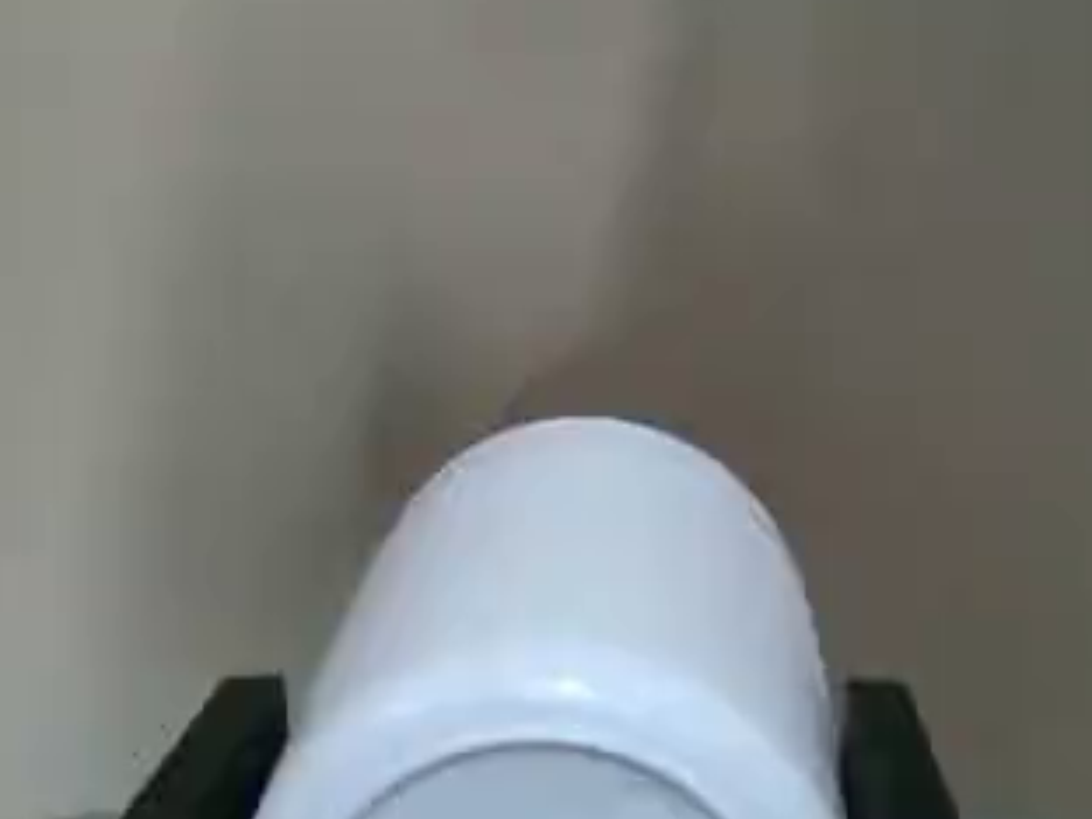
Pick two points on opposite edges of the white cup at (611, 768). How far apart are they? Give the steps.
True size: about 5.0 cm
Edge pixels: (281, 768), (834, 768)
Size in pixels = 834 - 281 = 553 px
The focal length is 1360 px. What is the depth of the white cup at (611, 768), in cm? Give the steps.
Distance from the camera = focal length * true size / size in pixels = 1360 * 5.0 / 553 = 12.3 cm
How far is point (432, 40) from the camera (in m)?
0.25
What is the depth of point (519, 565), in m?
0.14
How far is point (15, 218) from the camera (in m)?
0.25
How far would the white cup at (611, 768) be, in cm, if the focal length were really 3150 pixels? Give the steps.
Distance from the camera = focal length * true size / size in pixels = 3150 * 5.0 / 553 = 28.5 cm
